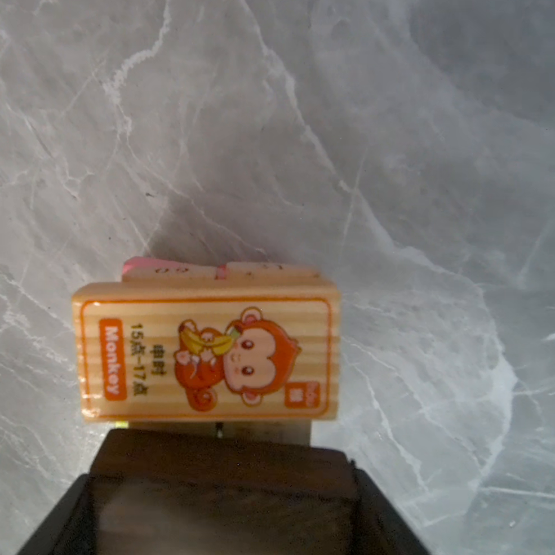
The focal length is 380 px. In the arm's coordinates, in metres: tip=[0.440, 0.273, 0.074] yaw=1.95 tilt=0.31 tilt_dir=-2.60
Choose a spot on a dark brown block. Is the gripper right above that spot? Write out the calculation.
Dark brown block: at (220, 532)
Where the gripper would land: (217, 492)
Gap right in the picture ~ 0.001 m
Gap up in the picture ~ -0.002 m
Picture right, in the arm's axes = (cos(yaw), sin(yaw)) = (cos(1.95), sin(1.95)) = (-0.370, 0.929)
Picture up, in the arm's axes = (-sin(yaw), cos(yaw)) = (-0.929, -0.370)
Move = gap right * picture right + gap up * picture up = 0.001 * (-0.370, 0.929) + (-0.002) * (-0.929, -0.370) = (0.001, 0.002) m
Target = tip + move = (0.440, 0.273) + (0.001, 0.002) = (0.441, 0.275) m
Length of the move = sqrt(0.001**2 + 0.002**2) = 0.002 m
Lined up (within 0.02 m)? 0.002 < 0.02, so yes
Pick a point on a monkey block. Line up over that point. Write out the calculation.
Monkey block: at (207, 350)
Where the gripper would land: (217, 492)
Gap right in the picture ~ -0.002 m
Gap up in the picture ~ 0.035 m
Picture right, in the arm's axes = (cos(yaw), sin(yaw)) = (cos(1.95), sin(1.95)) = (-0.370, 0.929)
Picture up, in the arm's axes = (-sin(yaw), cos(yaw)) = (-0.929, -0.370)
Move = gap right * picture right + gap up * picture up = -0.002 * (-0.370, 0.929) + 0.035 * (-0.929, -0.370) = (-0.032, -0.015) m
Target = tip + move = (0.440, 0.273) + (-0.032, -0.015) = (0.408, 0.258) m
Length of the move = sqrt((-0.032)**2 + (-0.015)**2) = 0.035 m
Already lined up (within 0.02 m)? 0.035 >= 0.02, so no
